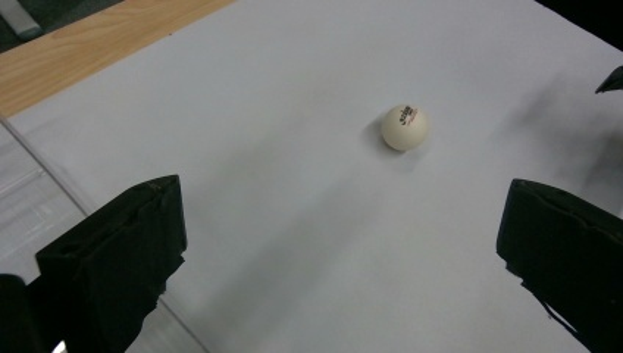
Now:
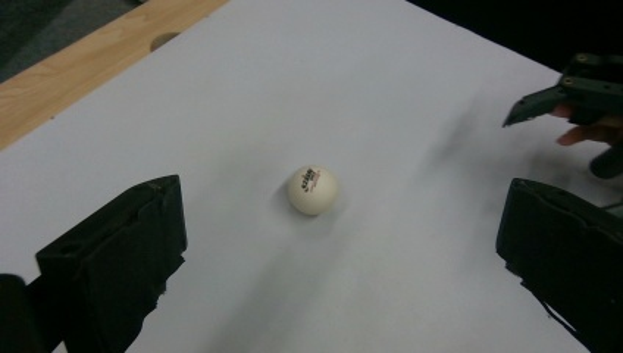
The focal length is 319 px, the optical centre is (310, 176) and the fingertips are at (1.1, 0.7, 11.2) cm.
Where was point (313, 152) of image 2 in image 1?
[411, 95]
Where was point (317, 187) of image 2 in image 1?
[414, 122]
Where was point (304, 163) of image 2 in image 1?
[401, 103]
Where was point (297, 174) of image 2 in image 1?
[395, 110]
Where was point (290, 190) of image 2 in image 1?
[384, 124]
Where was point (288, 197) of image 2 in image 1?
[380, 131]
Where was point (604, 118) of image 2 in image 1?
out of view
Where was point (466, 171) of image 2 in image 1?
[542, 138]
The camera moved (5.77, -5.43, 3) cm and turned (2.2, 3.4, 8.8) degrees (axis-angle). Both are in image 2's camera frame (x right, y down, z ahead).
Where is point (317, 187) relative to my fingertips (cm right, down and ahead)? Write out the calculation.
Same point in image 1: (414, 122)
Lens distortion: small
With the camera's turn undone = (414, 122) rotated by (-2.2, -3.4, -8.8) degrees = (385, 122)
Parallax in x = 385 - 317 = 68 px
Pixels from centre = 385 - 310 = 75 px
Depth = (focal length * move right - pixels from centre * move ahead) / parallax = (319 * 5.77 - 75 * 3) / 68 = (1840.63 - 225) / 68 = 1615.63 / 68 = 23.8 cm
Right of the camera = (x - centre x) * depth / focal length = (317 - 310) * 23.8 / 319 = 0.5 cm
Down from the camera = (y - centre y) * depth / focal length = (187 - 176) * 23.8 / 319 = 0.8 cm
From the fingertips = (right, down, depth) - fingertips = (0.5, 0.8, 23.8) - (1.1, 0.7, 11.2) = (-0.6, 0.1, 12.6) cm
Would the fingertips close on that exact spot? no
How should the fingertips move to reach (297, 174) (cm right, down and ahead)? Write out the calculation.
Same point in image 1: (395, 110)
Lens distortion: small
With the camera's turn undone = (395, 110) rotated by (-2.2, -3.4, -8.8) degrees = (365, 113)
Parallax in x = 365 - 297 = 68 px
Pixels from centre = 365 - 310 = 55 px
Depth = (focal length * move right - pixels from centre * move ahead) / parallax = (319 * 5.77 - 55 * 3) / 68 = (1840.63 - 165) / 68 = 1675.63 / 68 = 24.6 cm
Right of the camera = (x - centre x) * depth / focal length = (297 - 310) * 24.6 / 319 = -1.0 cm
Down from the camera = (y - centre y) * depth / focal length = (174 - 176) * 24.6 / 319 = -0.2 cm
From the fingertips = (right, down, depth) - fingertips = (-1.0, -0.2, 24.6) - (1.1, 0.7, 11.2) = (-2.1, -0.9, 13.4) cm
Would the fingertips close on that exact spot? no
